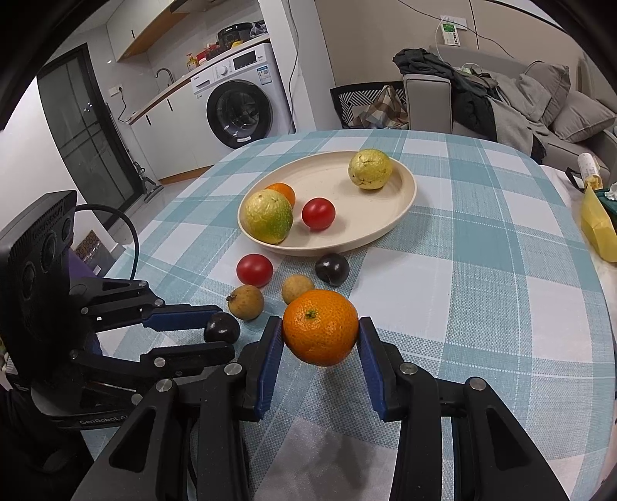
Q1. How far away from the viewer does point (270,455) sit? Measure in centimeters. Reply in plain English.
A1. The z-distance from the camera to point (270,455) is 11.0 centimeters.

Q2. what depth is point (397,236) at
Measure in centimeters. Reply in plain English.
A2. Point (397,236) appears at a camera distance of 21.3 centimeters.

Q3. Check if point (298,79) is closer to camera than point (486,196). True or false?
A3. false

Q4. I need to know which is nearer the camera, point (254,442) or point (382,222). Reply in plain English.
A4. Measured from the camera, the closer of point (254,442) and point (382,222) is point (254,442).

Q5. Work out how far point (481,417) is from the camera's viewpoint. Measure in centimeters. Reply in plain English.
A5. From the lens, point (481,417) is about 4.8 centimeters away.

